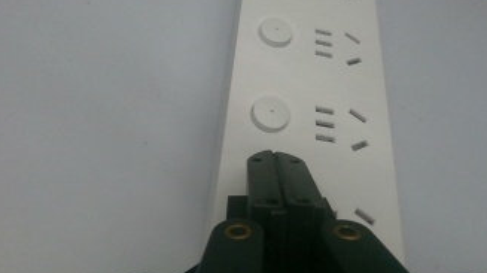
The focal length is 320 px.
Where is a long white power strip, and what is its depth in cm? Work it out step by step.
Position in the image: (309, 93)
Edge pixels: (228, 97), (387, 120)
Apparent size = sqrt((387 - 228)^2 + (120 - 97)^2) = 161 px
Actual size: about 6.2 cm
Depth = focal length * actual size / apparent size = 320 * 6.2 / 161 = 12.3 cm
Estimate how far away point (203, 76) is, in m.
0.17
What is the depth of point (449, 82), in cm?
20.3
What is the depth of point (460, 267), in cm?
15.1
